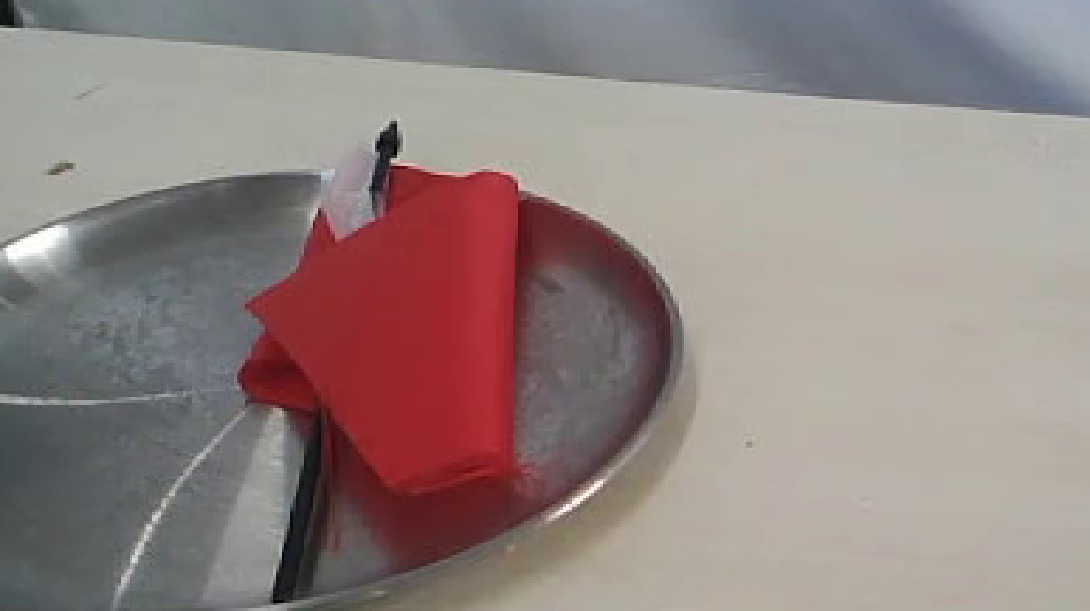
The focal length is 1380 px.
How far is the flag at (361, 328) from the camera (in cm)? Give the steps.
Actual size ≈ 7.8 cm
Edge pixels: (263, 327), (514, 330)
Size in the image = √((514 − 263)² + (330 − 327)²) = 251 px
Distance = focal length × actual size / size in the image = 1380 × 7.8 / 251 = 42.9 cm
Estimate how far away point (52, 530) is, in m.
0.382
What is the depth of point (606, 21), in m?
0.856
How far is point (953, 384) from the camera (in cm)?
45.4
